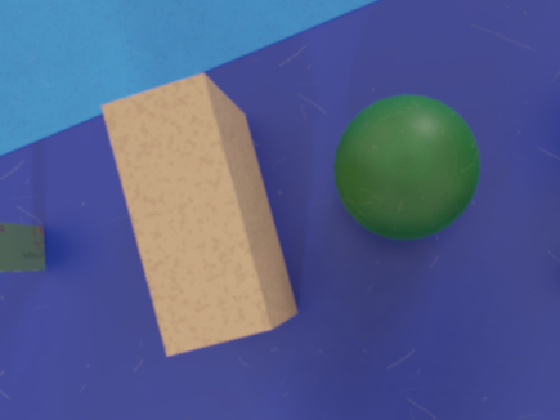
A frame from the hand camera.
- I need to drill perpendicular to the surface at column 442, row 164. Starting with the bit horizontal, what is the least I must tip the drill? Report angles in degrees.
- 65°
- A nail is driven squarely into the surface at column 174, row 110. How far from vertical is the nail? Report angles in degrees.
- 0°
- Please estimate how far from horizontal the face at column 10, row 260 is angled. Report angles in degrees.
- 90°
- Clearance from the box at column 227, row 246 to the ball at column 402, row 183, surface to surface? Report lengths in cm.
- 3.8 cm
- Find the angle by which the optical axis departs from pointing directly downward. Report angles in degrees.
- 10°
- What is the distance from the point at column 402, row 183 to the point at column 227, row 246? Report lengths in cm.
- 7.8 cm
